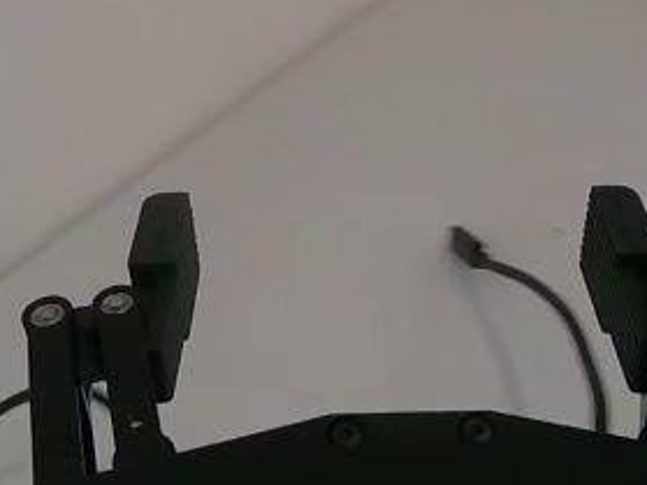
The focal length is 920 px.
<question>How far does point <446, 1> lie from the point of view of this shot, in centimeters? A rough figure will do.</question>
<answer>73</answer>
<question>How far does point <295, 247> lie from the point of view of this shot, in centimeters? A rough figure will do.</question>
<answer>52</answer>
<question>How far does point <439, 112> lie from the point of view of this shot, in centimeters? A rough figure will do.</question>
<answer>60</answer>
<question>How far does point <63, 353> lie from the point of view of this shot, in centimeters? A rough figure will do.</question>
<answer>15</answer>
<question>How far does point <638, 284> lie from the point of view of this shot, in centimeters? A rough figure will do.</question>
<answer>16</answer>
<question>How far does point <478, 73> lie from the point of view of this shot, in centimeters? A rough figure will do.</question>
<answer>63</answer>
